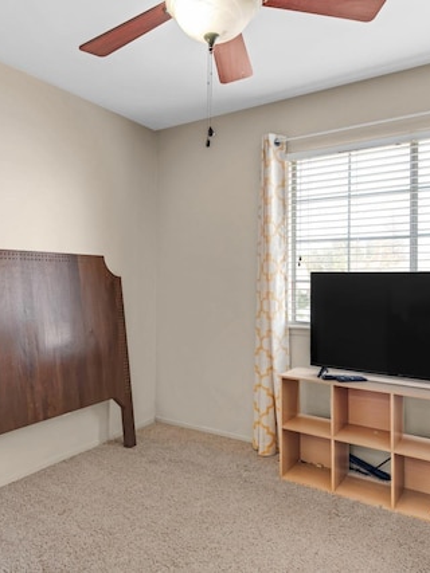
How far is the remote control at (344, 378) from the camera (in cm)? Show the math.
Edge pixels: (322, 378), (367, 379)
True size across the view ~ 27.6 cm
Size in the image = sqrt((367 - 322)**2 + (379 - 378)**2) = 45 px
Focal length ~ 440 px
Depth = focal length * true size / size in the image = 440 * 27.6 / 45 = 269.9 cm
